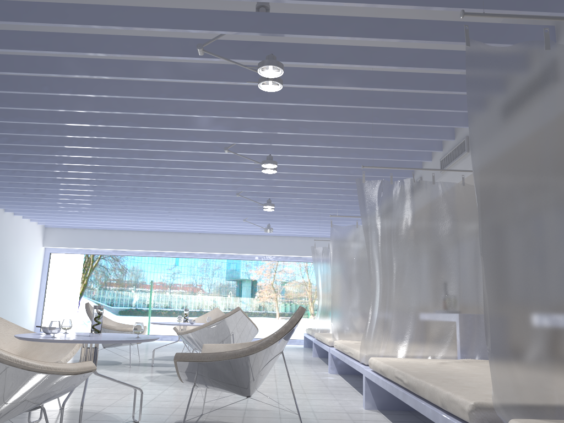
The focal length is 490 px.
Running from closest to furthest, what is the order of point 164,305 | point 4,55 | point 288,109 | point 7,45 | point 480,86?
point 480,86
point 7,45
point 4,55
point 288,109
point 164,305

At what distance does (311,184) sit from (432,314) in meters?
3.26

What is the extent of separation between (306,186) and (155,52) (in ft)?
12.3

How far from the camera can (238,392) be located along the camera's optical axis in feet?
9.49

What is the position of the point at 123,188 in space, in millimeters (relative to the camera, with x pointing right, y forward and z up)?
(-2452, 7537, 361)

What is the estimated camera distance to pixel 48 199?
8.54m

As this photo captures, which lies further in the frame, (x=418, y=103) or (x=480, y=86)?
(x=418, y=103)

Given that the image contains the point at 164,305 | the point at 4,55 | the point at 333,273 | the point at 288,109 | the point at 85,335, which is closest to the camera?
the point at 85,335

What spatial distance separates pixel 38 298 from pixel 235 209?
5.67 meters

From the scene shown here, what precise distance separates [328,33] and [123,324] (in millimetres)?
5088

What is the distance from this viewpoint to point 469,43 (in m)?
2.03

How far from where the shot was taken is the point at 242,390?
288 cm

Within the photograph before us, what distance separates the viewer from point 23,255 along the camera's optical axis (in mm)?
10337

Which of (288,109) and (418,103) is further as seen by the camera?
(288,109)

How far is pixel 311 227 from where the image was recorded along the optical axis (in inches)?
407

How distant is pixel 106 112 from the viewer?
14.7ft

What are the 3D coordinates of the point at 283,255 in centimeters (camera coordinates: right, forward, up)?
(4, 1129, -101)

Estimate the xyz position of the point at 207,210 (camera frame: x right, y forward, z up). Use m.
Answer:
(-1.36, 8.93, 0.02)

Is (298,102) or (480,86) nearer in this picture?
(480,86)

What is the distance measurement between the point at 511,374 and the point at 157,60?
13.7 ft

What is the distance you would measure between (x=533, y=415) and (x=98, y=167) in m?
6.00

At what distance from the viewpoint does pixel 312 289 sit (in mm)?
12914

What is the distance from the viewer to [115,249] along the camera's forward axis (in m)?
11.2
